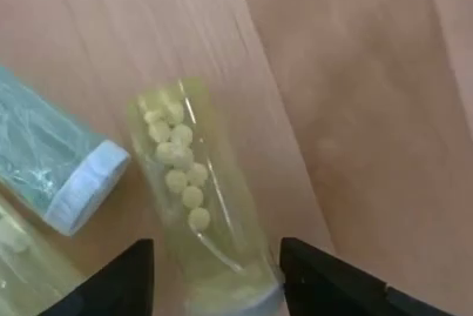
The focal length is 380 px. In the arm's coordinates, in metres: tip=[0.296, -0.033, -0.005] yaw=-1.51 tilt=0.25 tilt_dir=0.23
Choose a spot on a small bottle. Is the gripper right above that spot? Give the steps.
Small bottle: pixel (54, 160)
Going straight down, the gripper lands at: (219, 257)
Gap right in the picture ≈ -0.038 m
Gap up in the picture ≈ 0.028 m
Picture right, in the arm's axes = (cos(yaw), sin(yaw)) = (cos(-1.51), sin(-1.51)) = (0.061, -0.998)
Picture up, in the arm's axes = (-sin(yaw), cos(yaw)) = (0.998, 0.061)
Move = gap right × picture right + gap up × picture up = -0.038 × (0.061, -0.998) + 0.028 × (0.998, 0.061) = (0.026, 0.040) m
Goal = tip + move = (0.296, -0.033) + (0.026, 0.040) = (0.322, 0.007) m
Length of the move = √(0.026² + 0.040²) = 0.048 m
Lined up (within 0.02 m)? 0.048 ≥ 0.02, so no
